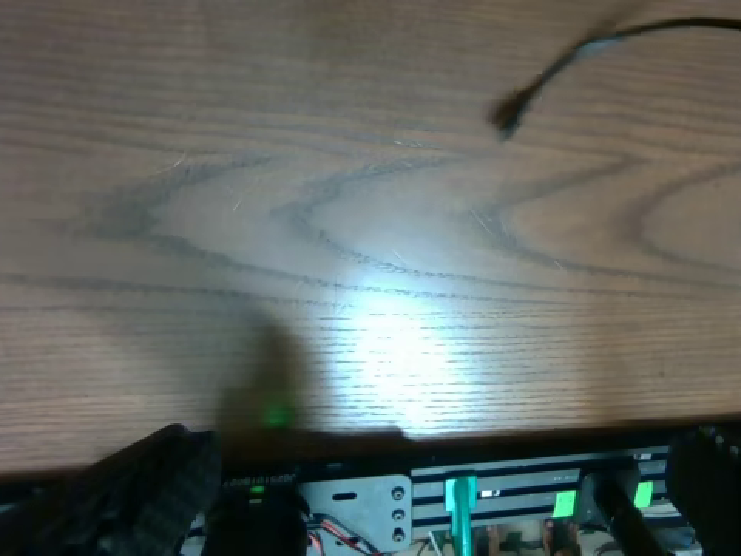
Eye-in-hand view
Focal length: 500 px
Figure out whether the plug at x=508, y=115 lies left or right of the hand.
right
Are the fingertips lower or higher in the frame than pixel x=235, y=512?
higher
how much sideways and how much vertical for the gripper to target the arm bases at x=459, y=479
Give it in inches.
right 0.3, down 8.1
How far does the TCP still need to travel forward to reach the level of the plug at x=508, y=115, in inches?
9.0
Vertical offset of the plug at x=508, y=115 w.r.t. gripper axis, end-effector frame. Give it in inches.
up 1.2
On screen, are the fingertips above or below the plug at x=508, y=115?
below
